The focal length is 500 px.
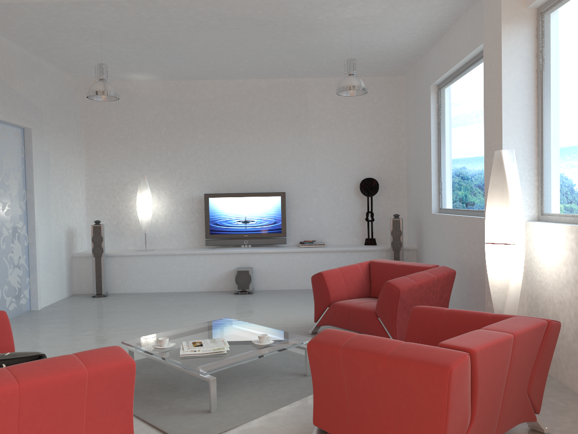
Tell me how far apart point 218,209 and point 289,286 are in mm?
1742

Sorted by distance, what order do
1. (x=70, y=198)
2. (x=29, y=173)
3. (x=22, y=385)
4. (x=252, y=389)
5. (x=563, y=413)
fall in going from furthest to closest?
(x=70, y=198) > (x=29, y=173) > (x=252, y=389) > (x=563, y=413) > (x=22, y=385)

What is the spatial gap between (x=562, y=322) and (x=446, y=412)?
2.10 m

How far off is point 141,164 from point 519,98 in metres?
6.20

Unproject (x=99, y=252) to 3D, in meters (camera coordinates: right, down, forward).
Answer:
(-2.91, 0.55, 7.67)

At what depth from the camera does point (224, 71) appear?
7975 mm

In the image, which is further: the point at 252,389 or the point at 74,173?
the point at 74,173

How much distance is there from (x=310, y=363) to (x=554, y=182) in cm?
264

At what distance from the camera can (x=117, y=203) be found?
338 inches

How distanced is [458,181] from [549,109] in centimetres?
226

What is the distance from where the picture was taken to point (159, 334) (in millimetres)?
4322

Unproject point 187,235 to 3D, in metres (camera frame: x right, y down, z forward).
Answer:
(-1.75, 0.32, 8.61)

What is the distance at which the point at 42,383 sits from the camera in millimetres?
2193

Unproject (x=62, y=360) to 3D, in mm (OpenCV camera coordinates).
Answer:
(-1065, 675, 2351)

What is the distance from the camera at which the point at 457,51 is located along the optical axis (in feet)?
19.4

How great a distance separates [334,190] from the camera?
859 centimetres

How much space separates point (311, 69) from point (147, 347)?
5451 mm

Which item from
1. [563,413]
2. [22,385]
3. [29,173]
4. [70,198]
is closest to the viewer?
[22,385]

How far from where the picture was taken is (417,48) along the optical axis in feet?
22.8

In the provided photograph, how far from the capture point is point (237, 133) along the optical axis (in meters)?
8.55

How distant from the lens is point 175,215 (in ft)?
28.2

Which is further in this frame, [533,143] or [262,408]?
[533,143]

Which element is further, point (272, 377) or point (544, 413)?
point (272, 377)
